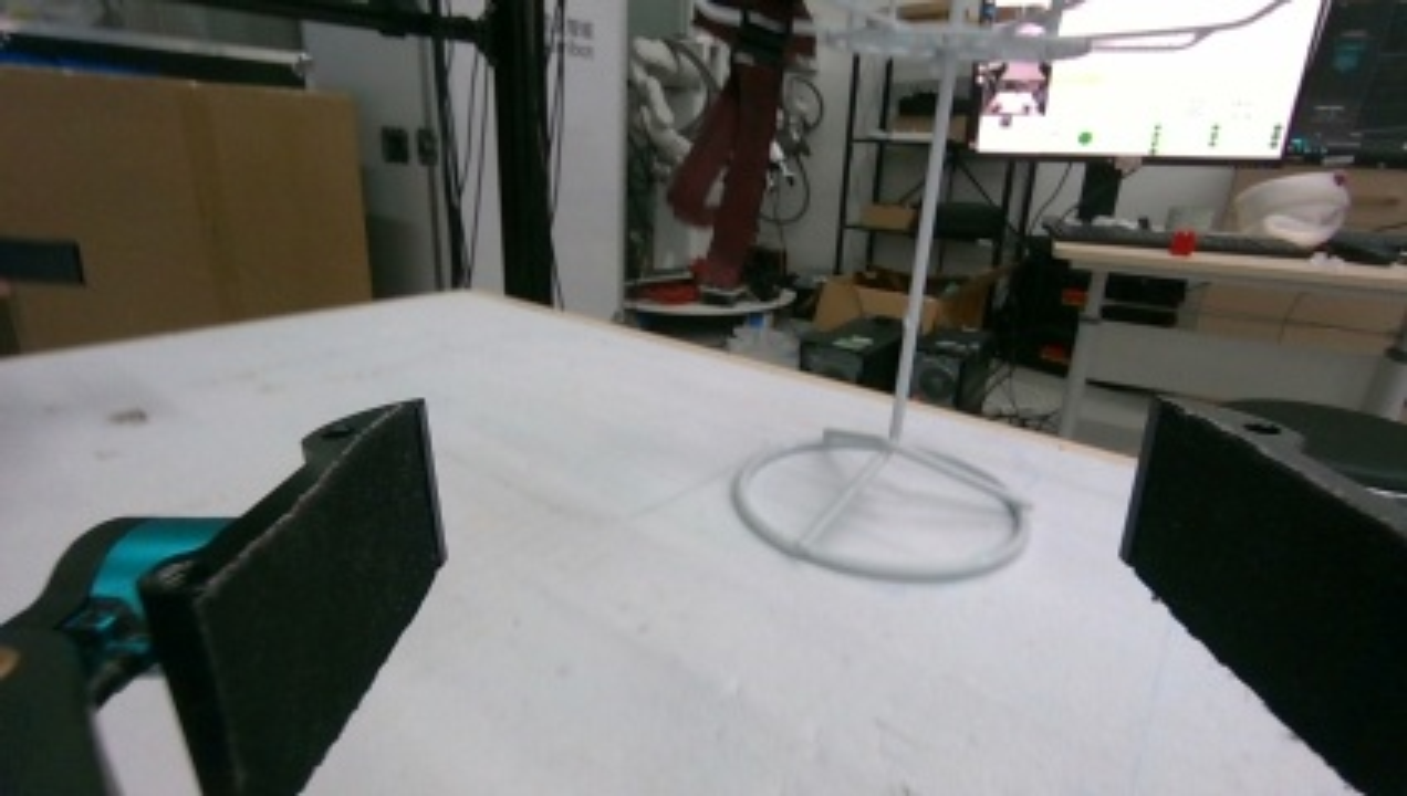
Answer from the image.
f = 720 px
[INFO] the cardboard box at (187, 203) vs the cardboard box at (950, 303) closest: cardboard box at (187, 203)
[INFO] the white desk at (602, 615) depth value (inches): 10
